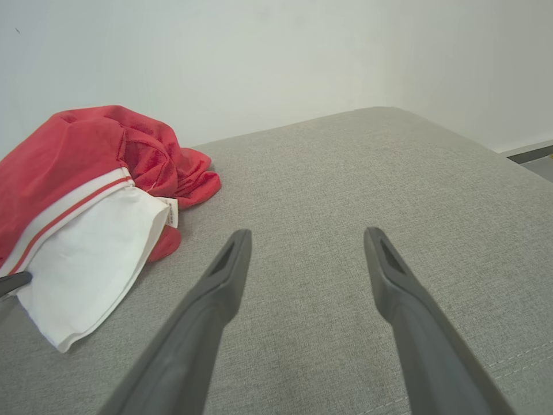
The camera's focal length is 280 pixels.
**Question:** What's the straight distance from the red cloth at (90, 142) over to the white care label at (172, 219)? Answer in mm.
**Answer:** The segment joining the red cloth at (90, 142) and the white care label at (172, 219) has a length of 89 millimeters.

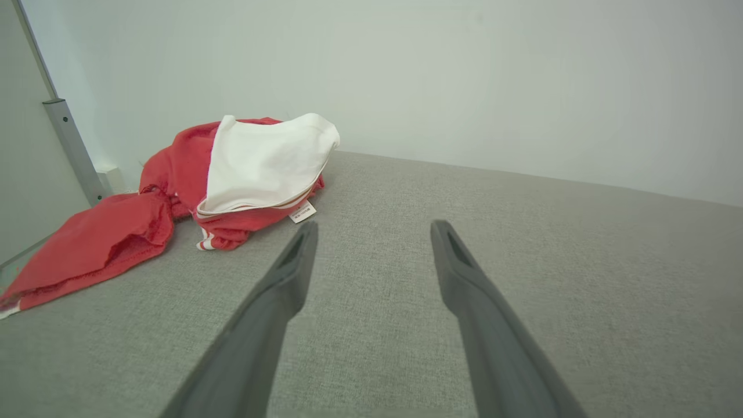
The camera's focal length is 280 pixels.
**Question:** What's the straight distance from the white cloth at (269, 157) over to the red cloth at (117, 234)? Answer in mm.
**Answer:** The segment joining the white cloth at (269, 157) and the red cloth at (117, 234) has a length of 156 millimeters.

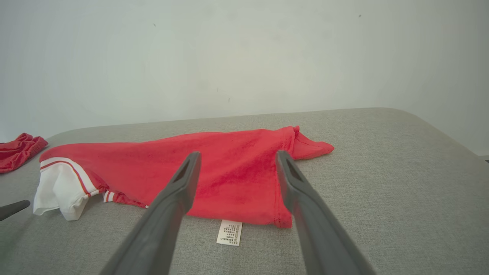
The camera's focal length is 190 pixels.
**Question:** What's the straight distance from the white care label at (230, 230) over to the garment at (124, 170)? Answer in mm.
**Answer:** The segment joining the white care label at (230, 230) and the garment at (124, 170) has a length of 184 millimeters.

